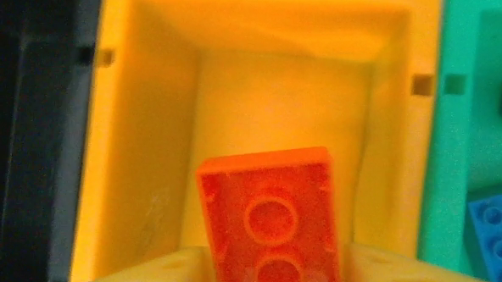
(1) Please tell me if, in the camera image, the end effector must shift up or down to be aimed at the orange-red lego @ (271, 220).
Solution: I'd say up.
(2) what correction lines the end effector up with the yellow-orange bin @ (153, 102)? horizontal and vertical
Solution: 5.3 cm left and 2.3 cm up, then it's aligned.
(3) sideways offset the green bin @ (459, 169) vs gripper
Solution: Approximately 5.8 cm right.
(4) What is the depth gap between the gripper fingertips and the green bin @ (459, 169), along the approach direction only?
Solution: Estimated 2.0 cm.
